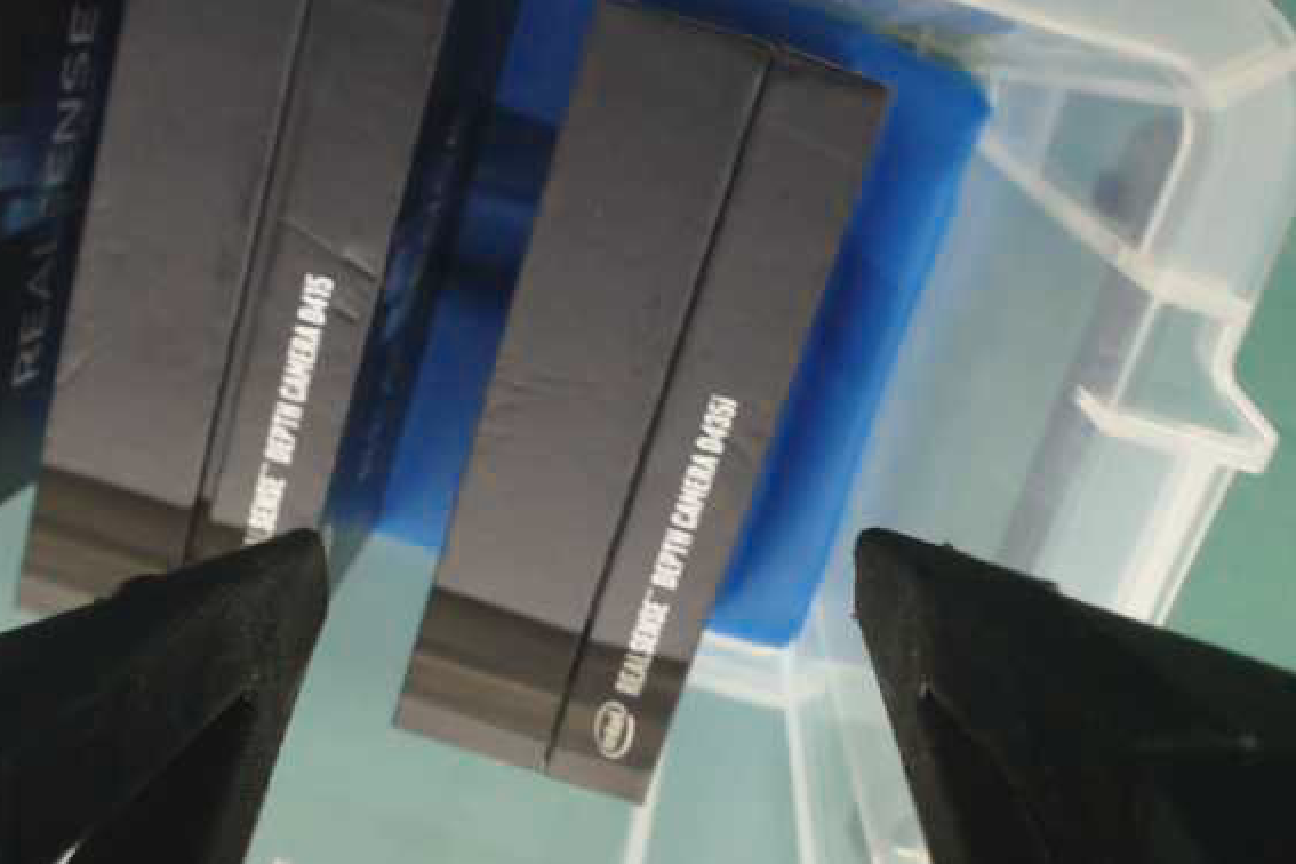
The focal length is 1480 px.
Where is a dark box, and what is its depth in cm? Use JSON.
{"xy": [817, 120], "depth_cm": 25.7}
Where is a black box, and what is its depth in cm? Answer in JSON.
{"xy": [664, 101], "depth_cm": 25.8}
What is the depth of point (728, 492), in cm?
27.6
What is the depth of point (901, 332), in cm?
34.7
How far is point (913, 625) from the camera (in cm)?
14.3
